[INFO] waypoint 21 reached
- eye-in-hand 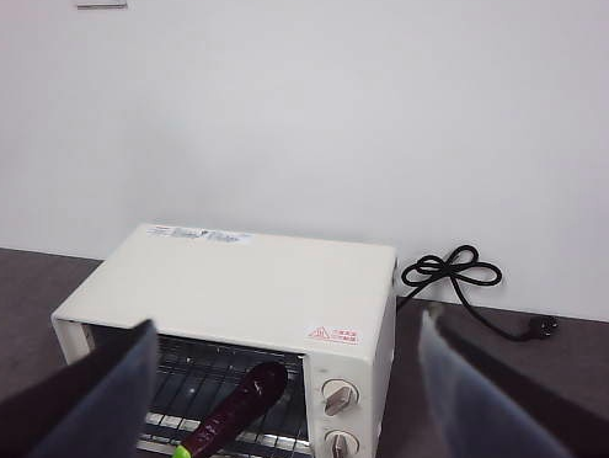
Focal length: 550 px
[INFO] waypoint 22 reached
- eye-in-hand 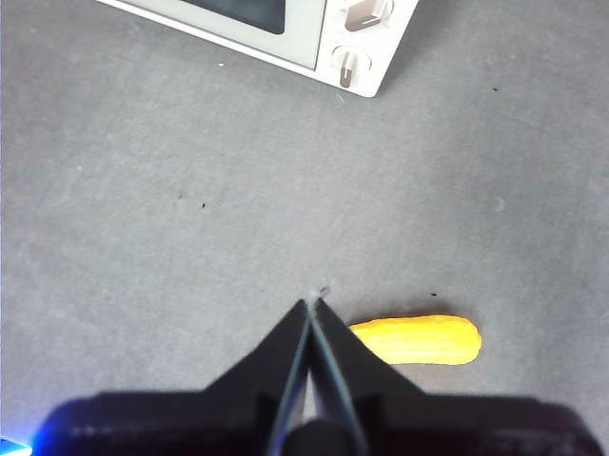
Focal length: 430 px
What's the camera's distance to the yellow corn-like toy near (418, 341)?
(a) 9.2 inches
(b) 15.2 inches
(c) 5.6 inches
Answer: (b)
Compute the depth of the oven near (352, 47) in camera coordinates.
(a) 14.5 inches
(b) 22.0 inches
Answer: (a)
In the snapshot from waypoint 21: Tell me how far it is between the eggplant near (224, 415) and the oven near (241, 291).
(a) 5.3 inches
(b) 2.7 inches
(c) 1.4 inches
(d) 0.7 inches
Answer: (a)
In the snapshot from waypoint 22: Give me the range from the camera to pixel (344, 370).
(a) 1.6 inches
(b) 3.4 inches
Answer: (b)
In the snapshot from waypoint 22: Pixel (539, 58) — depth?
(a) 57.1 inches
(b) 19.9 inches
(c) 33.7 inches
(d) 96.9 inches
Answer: (b)
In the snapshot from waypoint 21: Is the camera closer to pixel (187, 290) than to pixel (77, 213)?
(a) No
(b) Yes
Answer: (b)
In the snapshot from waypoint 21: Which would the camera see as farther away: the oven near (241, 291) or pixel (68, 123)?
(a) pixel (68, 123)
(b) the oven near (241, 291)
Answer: (a)
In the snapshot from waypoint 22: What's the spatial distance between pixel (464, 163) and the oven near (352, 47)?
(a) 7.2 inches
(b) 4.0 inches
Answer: (a)
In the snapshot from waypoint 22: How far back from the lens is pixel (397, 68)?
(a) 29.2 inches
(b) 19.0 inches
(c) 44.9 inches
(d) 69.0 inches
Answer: (b)
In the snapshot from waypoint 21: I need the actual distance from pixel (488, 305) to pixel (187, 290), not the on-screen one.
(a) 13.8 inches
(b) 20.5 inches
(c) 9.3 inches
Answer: (b)
